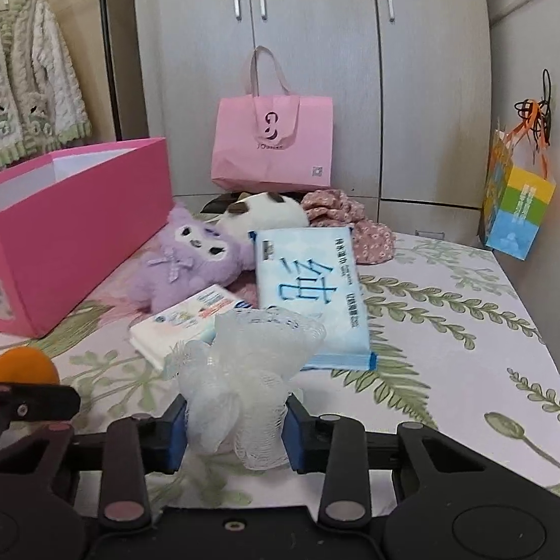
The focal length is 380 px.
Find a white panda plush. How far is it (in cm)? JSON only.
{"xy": [257, 212], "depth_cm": 32.1}
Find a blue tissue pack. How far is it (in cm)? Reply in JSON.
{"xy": [304, 267], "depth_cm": 26.4}
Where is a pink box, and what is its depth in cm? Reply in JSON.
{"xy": [13, 251], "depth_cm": 23.5}
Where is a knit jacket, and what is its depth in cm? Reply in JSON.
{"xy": [5, 98], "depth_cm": 81.3}
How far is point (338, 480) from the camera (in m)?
0.07
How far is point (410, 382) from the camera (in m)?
0.21
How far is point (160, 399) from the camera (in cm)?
21.8
